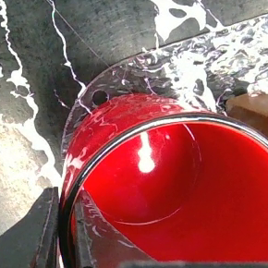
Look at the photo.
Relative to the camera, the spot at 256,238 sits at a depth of 16.1 centimetres.
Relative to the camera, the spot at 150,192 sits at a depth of 21.4 centimetres.
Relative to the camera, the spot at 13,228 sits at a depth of 9.1 centimetres.
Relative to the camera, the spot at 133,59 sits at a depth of 20.3 centimetres.
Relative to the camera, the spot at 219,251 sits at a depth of 17.4 centimetres.
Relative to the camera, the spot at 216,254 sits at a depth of 17.4 centimetres.
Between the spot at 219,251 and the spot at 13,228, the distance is 11.3 centimetres.
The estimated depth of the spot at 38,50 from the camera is 19.2 centimetres.
